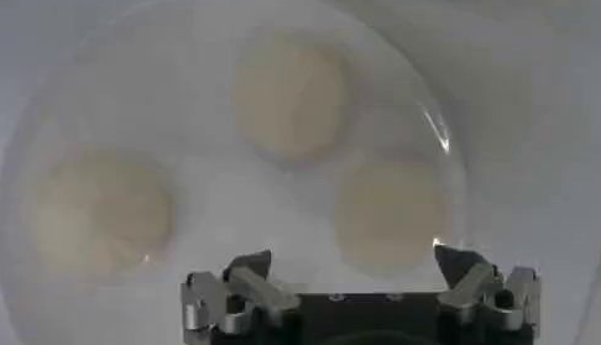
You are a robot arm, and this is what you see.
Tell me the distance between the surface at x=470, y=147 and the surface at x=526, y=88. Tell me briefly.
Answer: Around 7.0 cm, point to point.
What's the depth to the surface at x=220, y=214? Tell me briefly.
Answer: I'd say 29.3 cm.
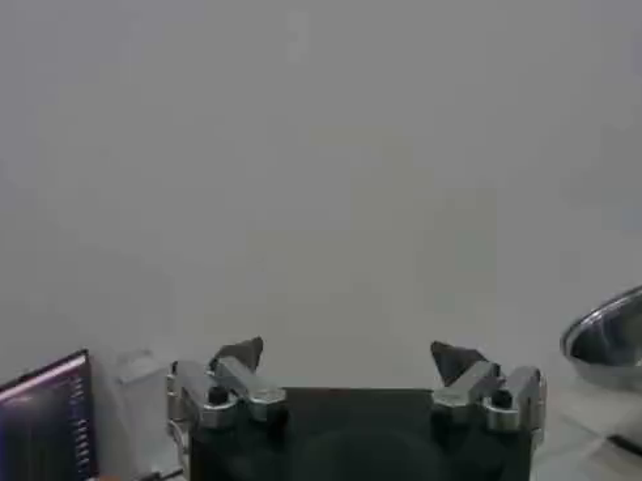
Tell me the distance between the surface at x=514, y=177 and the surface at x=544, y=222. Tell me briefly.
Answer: Around 8.4 cm, point to point.
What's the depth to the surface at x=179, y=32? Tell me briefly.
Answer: I'd say 70.3 cm.
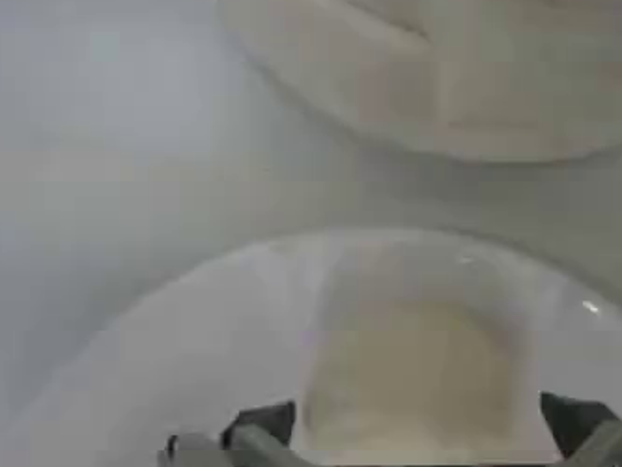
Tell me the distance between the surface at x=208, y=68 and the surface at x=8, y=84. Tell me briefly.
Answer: Around 8.7 cm, point to point.
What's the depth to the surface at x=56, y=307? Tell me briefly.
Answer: I'd say 26.3 cm.
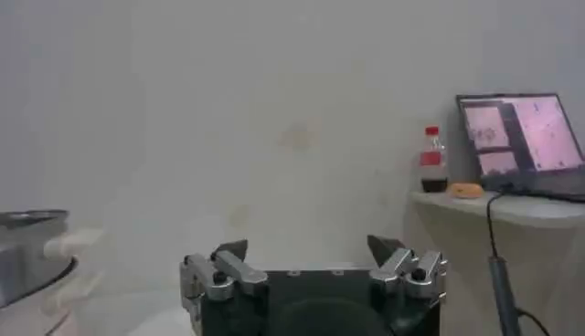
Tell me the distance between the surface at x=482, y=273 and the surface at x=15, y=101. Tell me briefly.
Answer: Around 121.8 cm, point to point.
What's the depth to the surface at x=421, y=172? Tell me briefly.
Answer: I'd say 77.5 cm.
